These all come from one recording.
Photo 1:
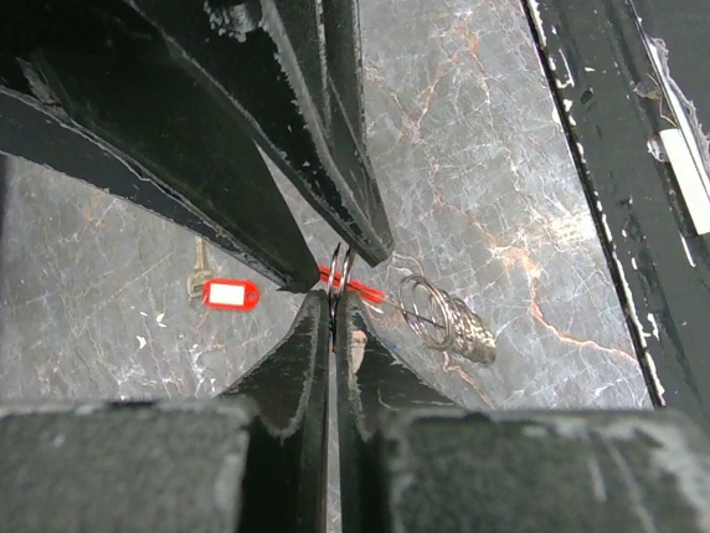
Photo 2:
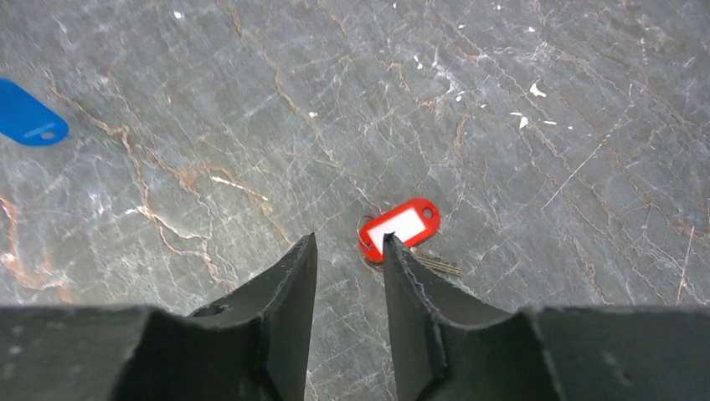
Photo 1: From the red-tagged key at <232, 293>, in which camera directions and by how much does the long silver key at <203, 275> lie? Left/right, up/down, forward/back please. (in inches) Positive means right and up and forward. (-1.1, 0.5, 0.7)
